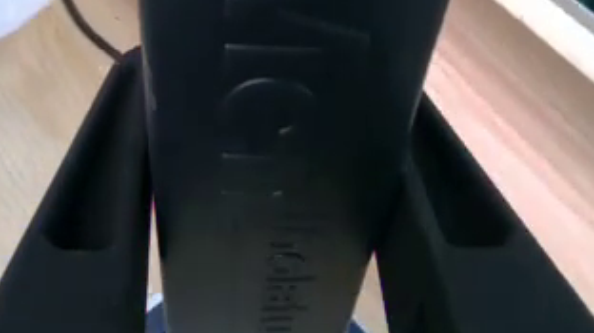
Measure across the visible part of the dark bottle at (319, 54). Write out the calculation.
Physical size ≈ 3.3 cm
Opposite edges: (147, 54), (431, 54)
Size in pixels = 431 − 147 = 284 px
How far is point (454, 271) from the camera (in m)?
0.075
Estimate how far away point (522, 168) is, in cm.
44.4
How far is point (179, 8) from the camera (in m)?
0.067
